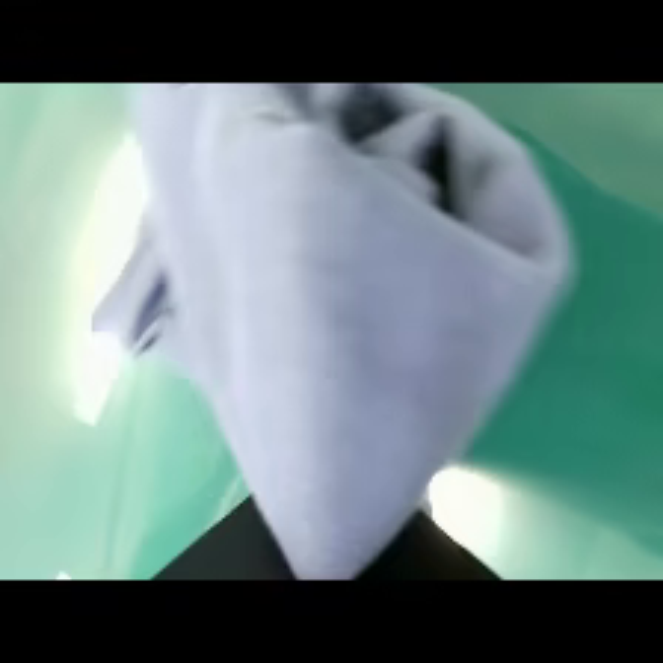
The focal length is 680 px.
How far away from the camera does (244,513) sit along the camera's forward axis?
0.128m
